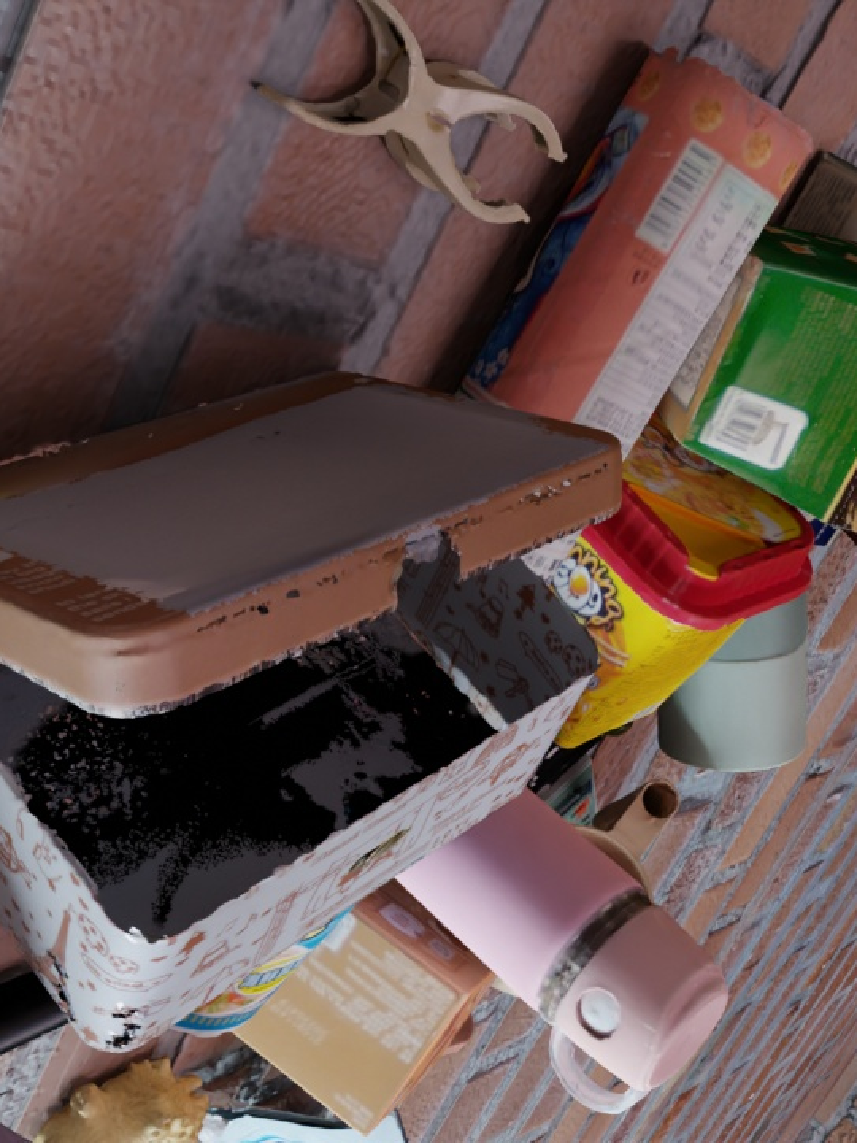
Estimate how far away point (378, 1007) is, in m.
0.614
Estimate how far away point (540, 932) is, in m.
0.574
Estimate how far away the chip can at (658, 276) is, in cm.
53.8
